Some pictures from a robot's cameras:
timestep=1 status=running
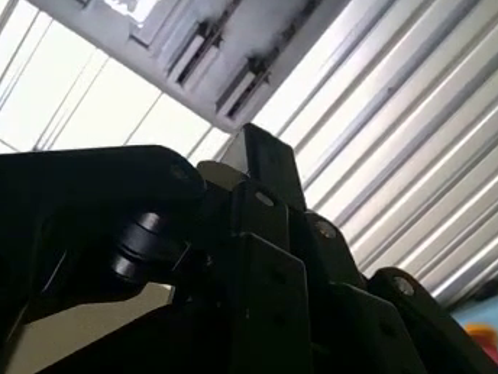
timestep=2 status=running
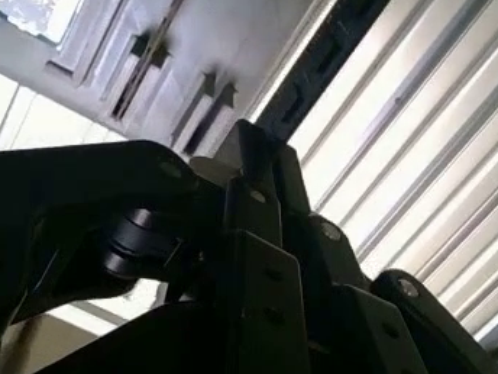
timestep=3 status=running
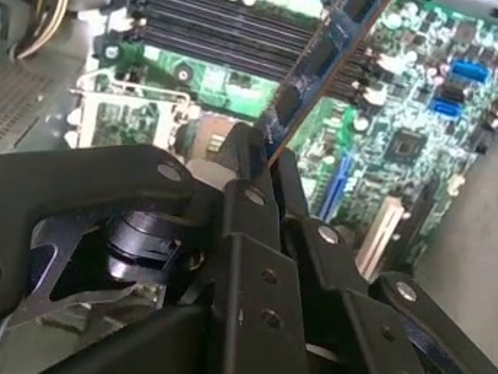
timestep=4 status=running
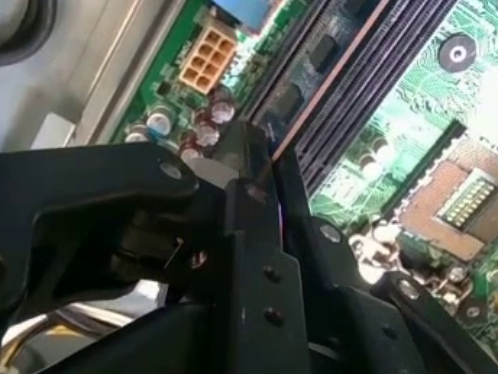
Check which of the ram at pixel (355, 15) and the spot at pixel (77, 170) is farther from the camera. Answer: Comparing the spot at pixel (77, 170) and the ram at pixel (355, 15), the more distant object is the ram at pixel (355, 15).
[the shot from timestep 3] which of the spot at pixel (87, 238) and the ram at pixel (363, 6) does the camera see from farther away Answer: From the camera's viewpoint, the farther of the spot at pixel (87, 238) and the ram at pixel (363, 6) is the ram at pixel (363, 6).
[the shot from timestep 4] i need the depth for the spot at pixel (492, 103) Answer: The distance between the lens and the spot at pixel (492, 103) is 18.8 centimeters.
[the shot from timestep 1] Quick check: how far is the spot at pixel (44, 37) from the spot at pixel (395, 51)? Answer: The straight-line distance between the spot at pixel (44, 37) and the spot at pixel (395, 51) is 21.5 centimeters.
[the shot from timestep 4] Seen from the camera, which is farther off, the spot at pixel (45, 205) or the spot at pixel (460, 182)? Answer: Depth comparison of the spot at pixel (45, 205) and the spot at pixel (460, 182): the farther is the spot at pixel (460, 182).
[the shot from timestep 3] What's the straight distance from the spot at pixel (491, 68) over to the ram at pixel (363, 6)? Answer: distance from the spot at pixel (491, 68) to the ram at pixel (363, 6) is roughly 23.0 centimeters
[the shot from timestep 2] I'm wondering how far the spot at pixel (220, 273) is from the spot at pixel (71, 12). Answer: From the spot at pixel (71, 12) to the spot at pixel (220, 273) it is 18.4 centimeters.
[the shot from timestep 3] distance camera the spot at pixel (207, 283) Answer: The distance between the lens and the spot at pixel (207, 283) is 9.5 centimeters.
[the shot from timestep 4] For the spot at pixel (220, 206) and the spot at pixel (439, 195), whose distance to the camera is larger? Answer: Of the spot at pixel (220, 206) and the spot at pixel (439, 195), the more remote from the camera is the spot at pixel (439, 195).
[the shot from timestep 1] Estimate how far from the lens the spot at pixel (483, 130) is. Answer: The spot at pixel (483, 130) sits 37.5 centimeters from the camera.
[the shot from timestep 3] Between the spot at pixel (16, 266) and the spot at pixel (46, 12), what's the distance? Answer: The spot at pixel (16, 266) and the spot at pixel (46, 12) are 28.7 centimeters apart.
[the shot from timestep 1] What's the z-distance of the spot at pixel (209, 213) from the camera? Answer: Relative to the camera, the spot at pixel (209, 213) sits at a depth of 10.9 centimeters.
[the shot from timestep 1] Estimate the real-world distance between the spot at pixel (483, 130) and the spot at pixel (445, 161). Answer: The vector from the spot at pixel (483, 130) to the spot at pixel (445, 161) has a length of 3.1 centimeters.
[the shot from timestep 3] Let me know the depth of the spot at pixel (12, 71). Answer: The spot at pixel (12, 71) lies at roughly 30.5 centimeters from the camera.
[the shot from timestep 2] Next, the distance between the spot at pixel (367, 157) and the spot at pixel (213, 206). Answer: The spot at pixel (367, 157) and the spot at pixel (213, 206) sit about 19.7 centimeters from each other.
